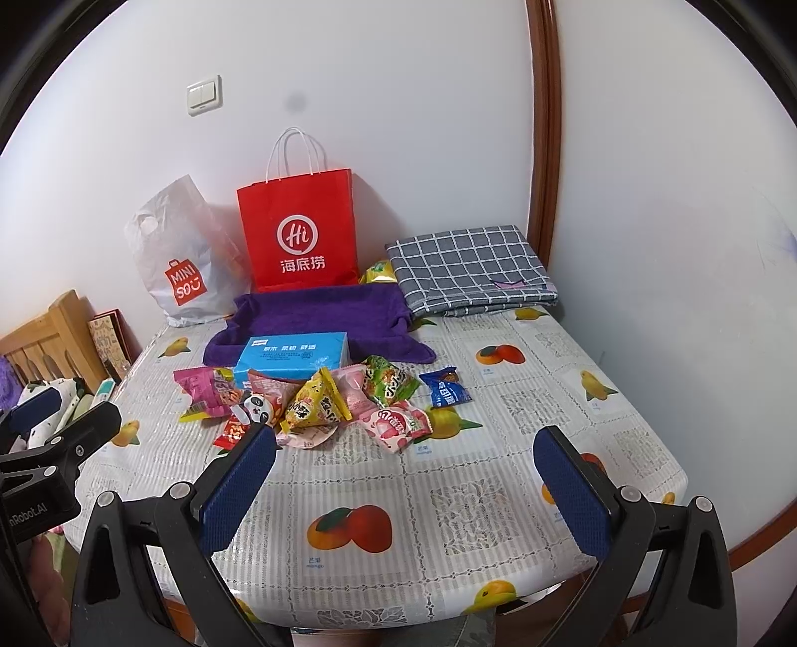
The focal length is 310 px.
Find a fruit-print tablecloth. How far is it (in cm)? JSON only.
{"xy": [449, 498], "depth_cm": 28.2}
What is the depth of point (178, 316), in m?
0.57
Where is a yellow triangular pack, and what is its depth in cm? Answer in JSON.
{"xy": [317, 406], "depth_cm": 32.9}
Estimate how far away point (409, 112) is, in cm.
54.0
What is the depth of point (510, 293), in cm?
59.4
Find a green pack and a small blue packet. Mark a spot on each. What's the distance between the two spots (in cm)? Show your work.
Green pack: at (389, 381), depth ≈ 39.3 cm
Small blue packet: at (446, 391), depth ≈ 38.9 cm
Gap in the image plane ≈ 7.5 cm
Depth gap = 39.3 - 38.9 = 0.4 cm
Total distance = √(gap in the image plane² + depth gap²) = √(7.5² + 0.4²) = 7.5 cm
